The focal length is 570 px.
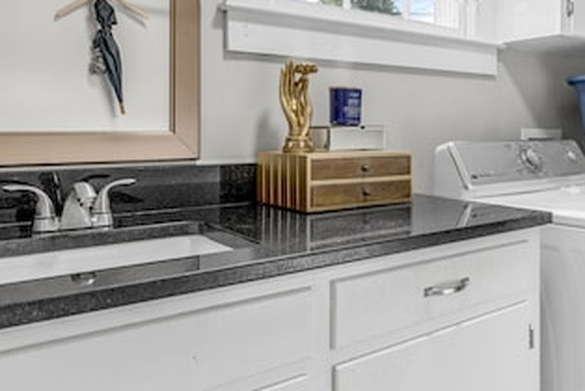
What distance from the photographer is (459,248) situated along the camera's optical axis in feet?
4.13

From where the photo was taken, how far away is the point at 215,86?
168cm

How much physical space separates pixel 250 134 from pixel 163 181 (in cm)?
31

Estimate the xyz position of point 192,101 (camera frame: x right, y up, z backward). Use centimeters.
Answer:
(-27, 27, -163)

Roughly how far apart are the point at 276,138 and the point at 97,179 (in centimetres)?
53

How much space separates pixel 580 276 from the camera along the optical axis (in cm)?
150

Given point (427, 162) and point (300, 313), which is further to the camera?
point (427, 162)

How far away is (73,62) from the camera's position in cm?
150

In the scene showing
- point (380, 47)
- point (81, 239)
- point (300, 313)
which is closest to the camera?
point (300, 313)

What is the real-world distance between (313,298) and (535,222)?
0.63 meters

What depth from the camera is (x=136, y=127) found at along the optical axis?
1.58 m

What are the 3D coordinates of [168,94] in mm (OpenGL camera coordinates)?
(-328, 282, -1611)

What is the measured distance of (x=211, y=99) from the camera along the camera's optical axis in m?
1.68

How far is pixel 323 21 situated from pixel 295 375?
3.79 feet

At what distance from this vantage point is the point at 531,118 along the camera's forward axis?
2.45m

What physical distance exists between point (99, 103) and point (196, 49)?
29cm

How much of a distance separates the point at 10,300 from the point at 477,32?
1.96 m

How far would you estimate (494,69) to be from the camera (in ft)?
7.46

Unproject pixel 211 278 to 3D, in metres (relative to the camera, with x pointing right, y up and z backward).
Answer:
(-0.12, -0.12, -0.94)

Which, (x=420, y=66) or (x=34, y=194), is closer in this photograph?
(x=34, y=194)

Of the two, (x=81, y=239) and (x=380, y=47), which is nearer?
(x=81, y=239)

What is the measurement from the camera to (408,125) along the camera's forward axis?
2.07m

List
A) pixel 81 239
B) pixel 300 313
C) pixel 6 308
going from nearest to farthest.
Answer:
pixel 6 308
pixel 300 313
pixel 81 239
